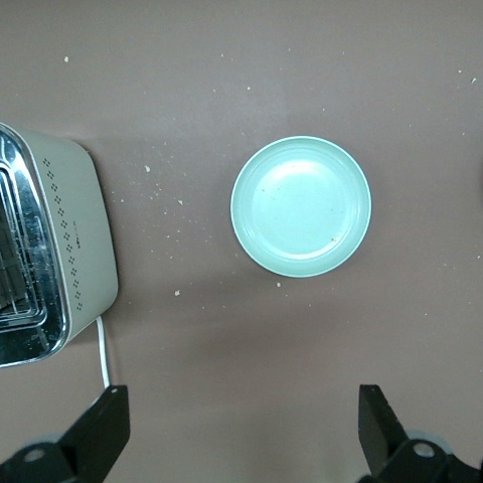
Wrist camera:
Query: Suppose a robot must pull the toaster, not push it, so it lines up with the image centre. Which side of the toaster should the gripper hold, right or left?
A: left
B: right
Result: B
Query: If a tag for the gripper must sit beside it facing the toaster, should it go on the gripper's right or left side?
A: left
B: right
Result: A
